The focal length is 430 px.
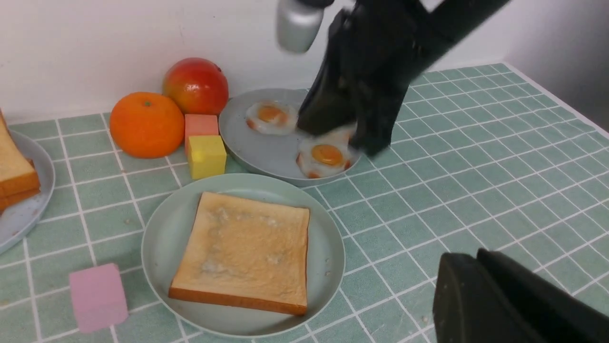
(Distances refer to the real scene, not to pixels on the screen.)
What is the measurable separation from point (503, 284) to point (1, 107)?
53.0cm

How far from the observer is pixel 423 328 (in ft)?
1.286

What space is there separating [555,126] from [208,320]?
0.659 m

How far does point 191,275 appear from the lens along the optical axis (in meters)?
0.354

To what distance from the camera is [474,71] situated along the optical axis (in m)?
0.835

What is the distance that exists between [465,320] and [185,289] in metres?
0.294

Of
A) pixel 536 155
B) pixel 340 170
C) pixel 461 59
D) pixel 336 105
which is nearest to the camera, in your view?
pixel 336 105

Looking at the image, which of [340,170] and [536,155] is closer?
[340,170]

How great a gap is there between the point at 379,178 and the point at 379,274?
0.140 metres

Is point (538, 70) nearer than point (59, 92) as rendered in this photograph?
No

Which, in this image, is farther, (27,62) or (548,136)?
(548,136)

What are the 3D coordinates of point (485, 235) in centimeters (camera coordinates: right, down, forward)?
(20.6, 6.7, 49.8)

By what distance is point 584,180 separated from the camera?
0.621m

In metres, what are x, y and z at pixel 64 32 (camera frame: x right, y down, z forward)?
(-0.249, -0.149, 0.444)

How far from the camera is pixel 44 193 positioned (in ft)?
1.335

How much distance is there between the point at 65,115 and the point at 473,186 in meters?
0.502

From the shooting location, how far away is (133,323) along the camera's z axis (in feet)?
1.111

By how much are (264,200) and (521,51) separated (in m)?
0.693

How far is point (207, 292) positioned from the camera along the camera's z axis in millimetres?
347

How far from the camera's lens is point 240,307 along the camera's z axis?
36.2 centimetres

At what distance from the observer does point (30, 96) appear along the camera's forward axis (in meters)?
0.470

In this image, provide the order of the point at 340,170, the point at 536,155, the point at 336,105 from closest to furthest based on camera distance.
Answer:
the point at 336,105 < the point at 340,170 < the point at 536,155

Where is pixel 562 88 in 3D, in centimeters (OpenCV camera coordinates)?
(62.0, -21.4, 105.0)
